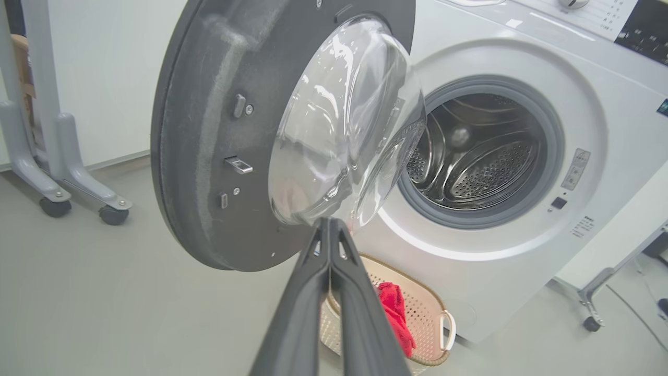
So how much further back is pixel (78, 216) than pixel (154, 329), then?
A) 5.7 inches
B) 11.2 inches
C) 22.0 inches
A)
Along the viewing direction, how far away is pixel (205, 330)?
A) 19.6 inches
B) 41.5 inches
A)
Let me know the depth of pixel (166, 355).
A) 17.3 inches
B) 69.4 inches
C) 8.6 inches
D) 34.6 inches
A)
